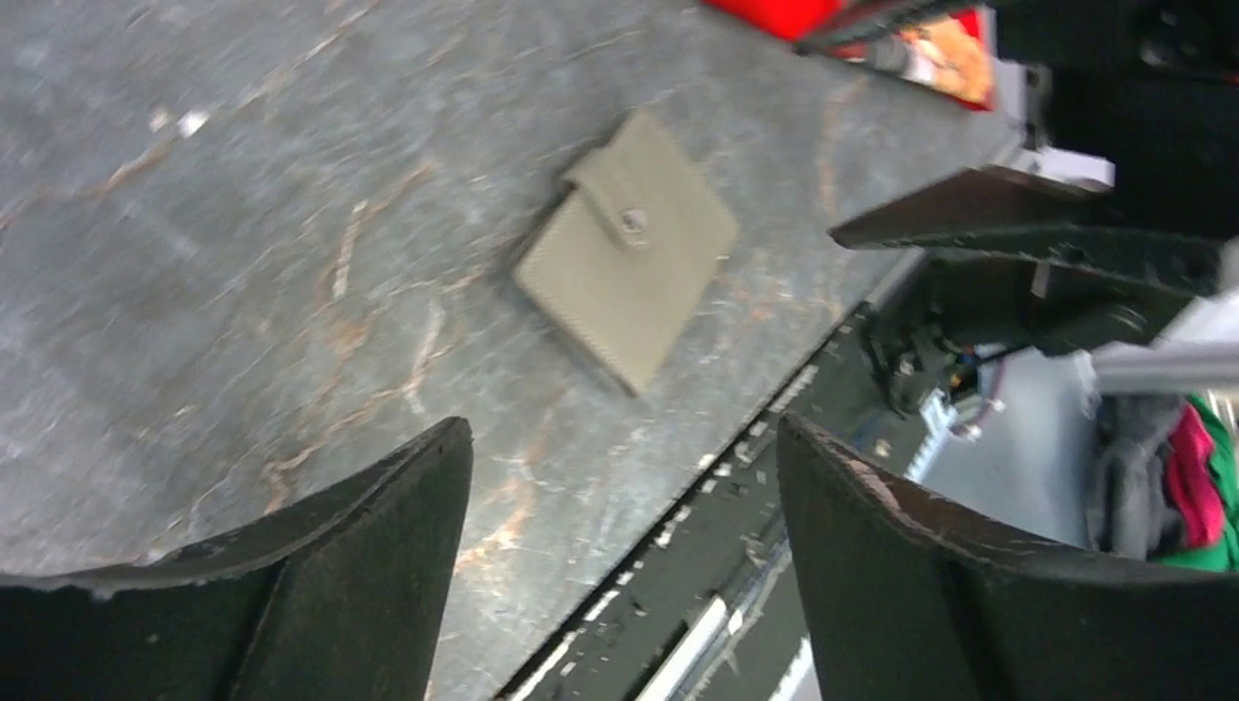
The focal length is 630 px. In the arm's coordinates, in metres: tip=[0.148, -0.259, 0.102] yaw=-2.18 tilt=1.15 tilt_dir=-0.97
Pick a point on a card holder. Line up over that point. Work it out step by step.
Card holder: pixel (617, 266)
Going straight down, the gripper lands at: (452, 436)
Gap right in the image ~ 0.060 m
Gap up in the image ~ 0.068 m
Image right, in the arm's axes = (cos(yaw), sin(yaw)) = (cos(-2.18), sin(-2.18)) = (-0.572, -0.820)
Image up, in the arm's axes = (-sin(yaw), cos(yaw)) = (0.820, -0.572)
Move = gap right * image right + gap up * image up = 0.060 * (-0.572, -0.820) + 0.068 * (0.820, -0.572) = (0.021, -0.088) m
Target = tip + move = (0.148, -0.259) + (0.021, -0.088) = (0.169, -0.347) m
Distance to move = sqrt(0.021**2 + (-0.088)**2) = 0.090 m
Lined up before the move (within 0.02 m)? 0.090 >= 0.02, so no
